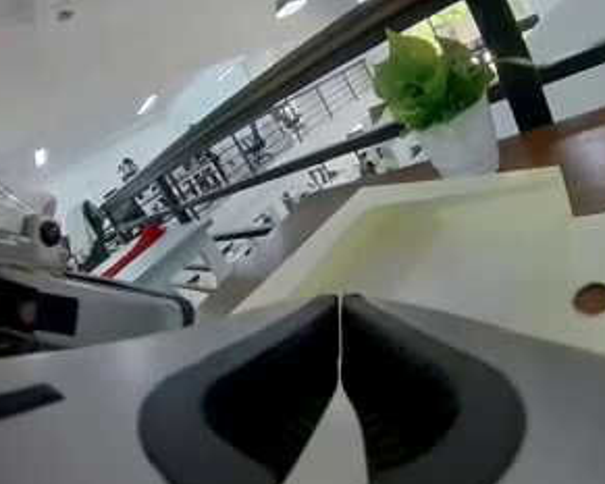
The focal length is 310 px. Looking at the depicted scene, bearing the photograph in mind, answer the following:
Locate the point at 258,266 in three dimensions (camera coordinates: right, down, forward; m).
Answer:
(-0.075, 0.044, 0.560)

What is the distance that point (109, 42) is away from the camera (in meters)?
3.618

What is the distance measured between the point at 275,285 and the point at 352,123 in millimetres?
5609

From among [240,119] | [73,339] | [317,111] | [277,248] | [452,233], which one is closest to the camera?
[73,339]

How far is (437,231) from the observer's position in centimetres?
32.4

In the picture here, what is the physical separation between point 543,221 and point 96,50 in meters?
5.294

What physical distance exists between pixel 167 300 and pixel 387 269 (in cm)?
22.6

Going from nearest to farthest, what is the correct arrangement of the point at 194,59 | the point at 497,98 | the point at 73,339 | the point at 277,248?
the point at 73,339, the point at 497,98, the point at 277,248, the point at 194,59

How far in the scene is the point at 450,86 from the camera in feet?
0.950

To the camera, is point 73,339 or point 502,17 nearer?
point 73,339

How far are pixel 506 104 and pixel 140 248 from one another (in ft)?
4.022

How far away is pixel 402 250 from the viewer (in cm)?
33.7

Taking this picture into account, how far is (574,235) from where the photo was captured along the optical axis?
204 mm

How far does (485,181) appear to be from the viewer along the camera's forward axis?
255 mm

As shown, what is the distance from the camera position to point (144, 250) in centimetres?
114.0

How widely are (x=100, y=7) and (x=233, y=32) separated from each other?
2182 mm

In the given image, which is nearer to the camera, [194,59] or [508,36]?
[508,36]

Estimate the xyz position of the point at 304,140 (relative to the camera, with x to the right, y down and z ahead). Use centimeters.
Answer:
(1.9, -189.0, 570.8)

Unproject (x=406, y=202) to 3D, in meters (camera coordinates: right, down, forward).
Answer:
(0.106, -0.038, 0.313)

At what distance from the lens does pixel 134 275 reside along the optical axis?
0.897 m

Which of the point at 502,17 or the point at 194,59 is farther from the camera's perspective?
the point at 194,59

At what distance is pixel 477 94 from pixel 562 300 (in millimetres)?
229

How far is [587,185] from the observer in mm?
225
